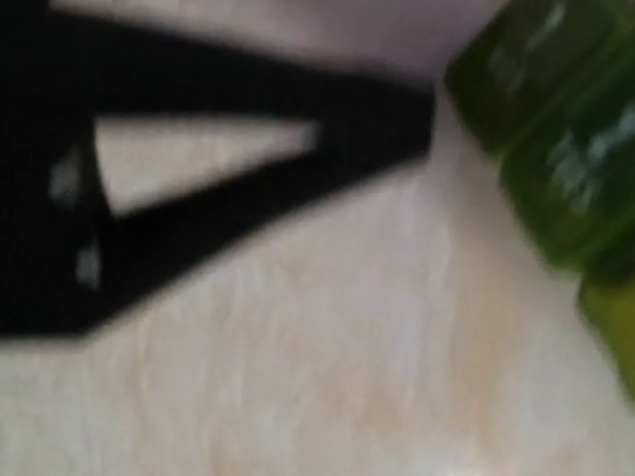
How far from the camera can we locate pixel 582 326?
0.186 metres

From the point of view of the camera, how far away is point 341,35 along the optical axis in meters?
0.269

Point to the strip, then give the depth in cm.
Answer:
(604, 149), 16.2 cm

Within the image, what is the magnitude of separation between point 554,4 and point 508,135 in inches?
1.09

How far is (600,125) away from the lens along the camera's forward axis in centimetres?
16.4

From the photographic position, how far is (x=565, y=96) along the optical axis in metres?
0.171

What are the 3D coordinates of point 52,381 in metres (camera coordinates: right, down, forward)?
(-0.101, 0.055, 0.352)

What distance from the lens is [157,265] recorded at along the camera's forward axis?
0.168m

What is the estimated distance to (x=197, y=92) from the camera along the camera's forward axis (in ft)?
0.460

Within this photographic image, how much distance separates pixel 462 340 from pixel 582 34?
0.245ft

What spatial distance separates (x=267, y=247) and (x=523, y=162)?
0.111 m

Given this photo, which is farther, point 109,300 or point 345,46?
point 345,46

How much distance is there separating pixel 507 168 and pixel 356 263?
7.1 centimetres

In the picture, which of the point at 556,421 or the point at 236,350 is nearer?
the point at 556,421

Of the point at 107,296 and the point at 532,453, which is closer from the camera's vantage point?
the point at 107,296

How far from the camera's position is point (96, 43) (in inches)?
5.34

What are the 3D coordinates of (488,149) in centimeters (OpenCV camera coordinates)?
(3.4, -1.7, 18.3)

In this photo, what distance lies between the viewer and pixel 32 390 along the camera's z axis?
364 mm
